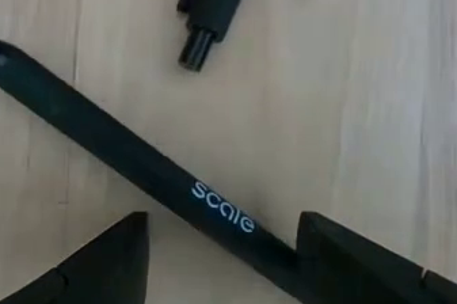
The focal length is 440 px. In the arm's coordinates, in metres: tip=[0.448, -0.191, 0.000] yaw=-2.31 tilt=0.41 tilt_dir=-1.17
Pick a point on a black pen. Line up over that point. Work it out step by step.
Black pen: at (120, 144)
Where the gripper would land: (211, 232)
Gap right in the image ≈ -0.022 m
Gap up in the image ≈ 0.022 m
Image right, in the arm's axes = (cos(yaw), sin(yaw)) = (cos(-2.31), sin(-2.31)) = (-0.674, -0.739)
Image up, in the arm's axes = (-sin(yaw), cos(yaw)) = (0.739, -0.674)
Move = gap right × image right + gap up × image up = -0.022 × (-0.674, -0.739) + 0.022 × (0.739, -0.674) = (0.031, 0.001) m
Goal = tip + move = (0.448, -0.191) + (0.031, 0.001) = (0.479, -0.190) m
Distance to move = √(0.031² + 0.001²) = 0.031 m
Lined up before the move (within 0.02 m)? 0.031 ≥ 0.02, so no
